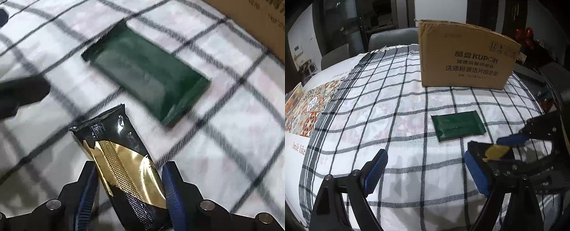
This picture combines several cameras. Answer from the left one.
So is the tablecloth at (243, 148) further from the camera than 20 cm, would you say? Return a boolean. False
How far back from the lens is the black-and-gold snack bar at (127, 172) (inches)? About 4.5 in from the camera.
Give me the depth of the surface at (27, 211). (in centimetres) About 11.7 cm.
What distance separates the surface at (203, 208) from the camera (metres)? That's 0.077 m.
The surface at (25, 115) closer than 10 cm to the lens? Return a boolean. False
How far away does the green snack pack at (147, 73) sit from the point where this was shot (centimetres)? Its depth is about 14.4 cm.
